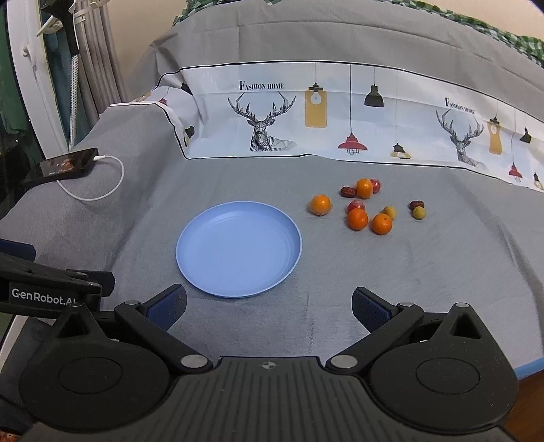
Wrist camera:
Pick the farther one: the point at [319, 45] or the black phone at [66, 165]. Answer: Probably the point at [319, 45].
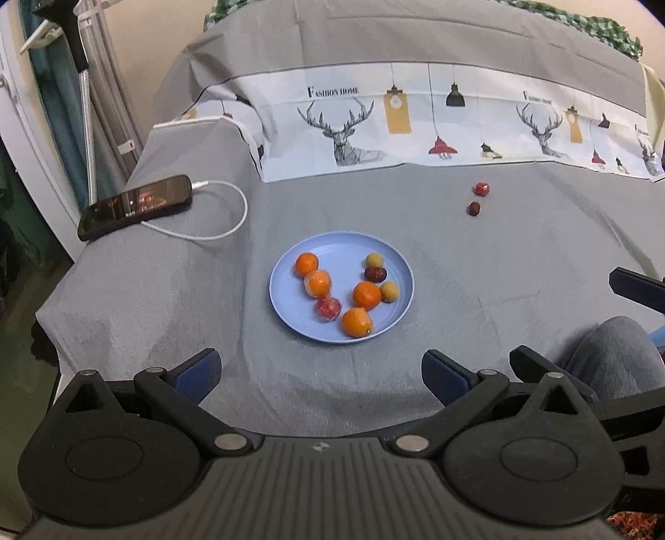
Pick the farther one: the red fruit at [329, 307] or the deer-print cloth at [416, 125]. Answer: Probably the deer-print cloth.
